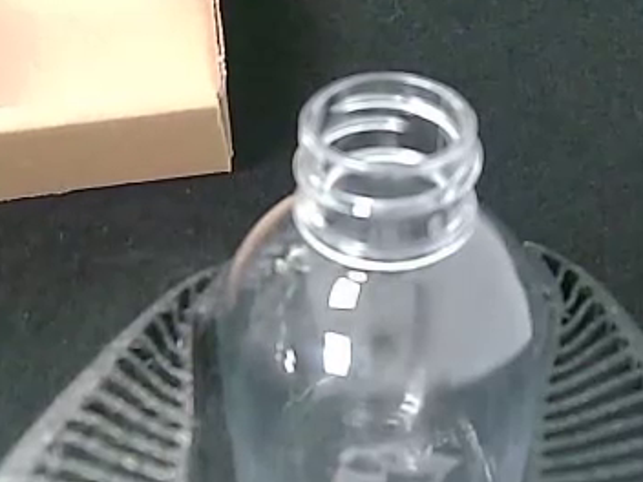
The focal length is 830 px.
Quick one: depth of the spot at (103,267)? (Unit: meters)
0.252 meters
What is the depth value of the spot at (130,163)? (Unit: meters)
0.242 meters
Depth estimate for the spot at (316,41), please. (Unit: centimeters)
27.3 centimeters
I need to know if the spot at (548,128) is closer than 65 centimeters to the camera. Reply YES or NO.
YES
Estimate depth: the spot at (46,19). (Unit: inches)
10.8 inches
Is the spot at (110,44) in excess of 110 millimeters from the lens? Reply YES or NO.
YES
